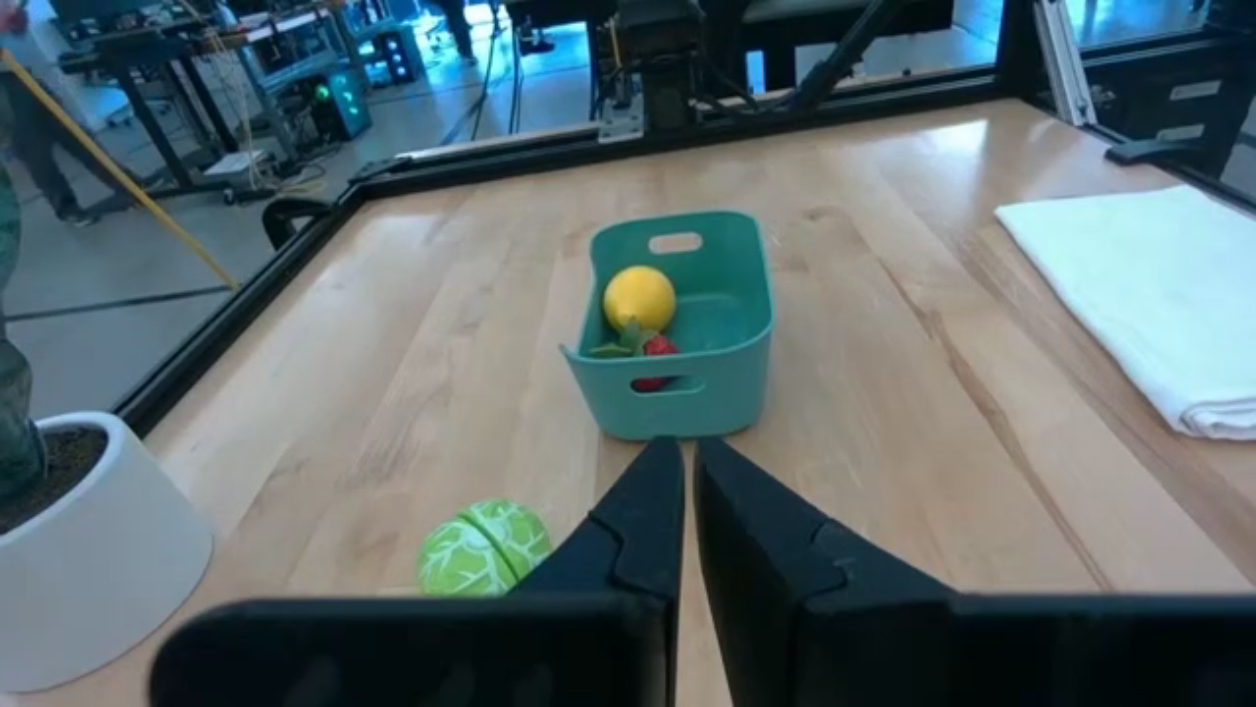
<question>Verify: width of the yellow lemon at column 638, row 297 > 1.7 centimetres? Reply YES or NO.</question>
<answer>YES</answer>
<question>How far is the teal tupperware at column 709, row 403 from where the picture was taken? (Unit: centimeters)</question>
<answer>30 centimetres</answer>
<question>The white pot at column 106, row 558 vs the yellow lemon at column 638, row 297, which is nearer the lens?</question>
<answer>the white pot</answer>
